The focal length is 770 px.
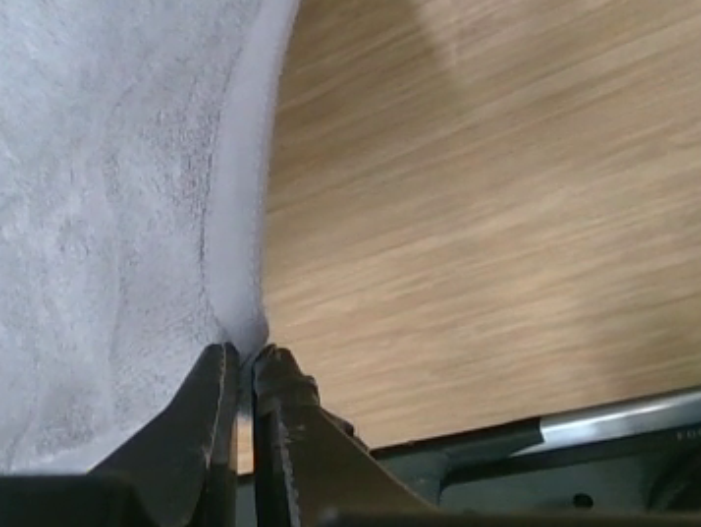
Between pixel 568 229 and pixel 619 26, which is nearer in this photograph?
pixel 619 26

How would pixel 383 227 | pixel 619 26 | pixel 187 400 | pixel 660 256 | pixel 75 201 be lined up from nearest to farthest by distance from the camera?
pixel 187 400
pixel 619 26
pixel 660 256
pixel 383 227
pixel 75 201

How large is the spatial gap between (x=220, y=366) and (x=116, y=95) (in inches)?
6.79

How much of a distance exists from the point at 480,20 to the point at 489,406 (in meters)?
0.13

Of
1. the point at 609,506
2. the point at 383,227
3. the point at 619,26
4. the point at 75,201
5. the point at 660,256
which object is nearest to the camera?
the point at 609,506

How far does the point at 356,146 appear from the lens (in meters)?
0.25

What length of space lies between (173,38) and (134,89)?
2.4cm

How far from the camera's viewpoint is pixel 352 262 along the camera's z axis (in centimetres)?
27.1

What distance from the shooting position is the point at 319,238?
27.2 centimetres

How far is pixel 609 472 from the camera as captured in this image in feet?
0.86

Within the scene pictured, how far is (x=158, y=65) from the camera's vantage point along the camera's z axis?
0.26 metres

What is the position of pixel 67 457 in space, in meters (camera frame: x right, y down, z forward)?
(-0.117, 0.080, 0.307)

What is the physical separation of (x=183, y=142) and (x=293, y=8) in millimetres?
58

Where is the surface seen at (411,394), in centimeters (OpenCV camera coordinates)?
(2.2, 4.8, 28.6)

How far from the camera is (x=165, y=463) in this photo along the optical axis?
83 mm

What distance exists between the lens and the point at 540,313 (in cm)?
25.8

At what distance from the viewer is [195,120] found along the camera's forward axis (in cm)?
25.3

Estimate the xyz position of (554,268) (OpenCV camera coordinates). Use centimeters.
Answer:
(6.4, 0.2, 25.1)

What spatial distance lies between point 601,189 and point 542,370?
0.215ft

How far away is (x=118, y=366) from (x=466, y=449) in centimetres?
13.4

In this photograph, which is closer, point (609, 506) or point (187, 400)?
point (609, 506)

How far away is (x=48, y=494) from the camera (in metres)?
0.03

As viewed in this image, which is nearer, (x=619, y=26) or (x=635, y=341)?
(x=619, y=26)
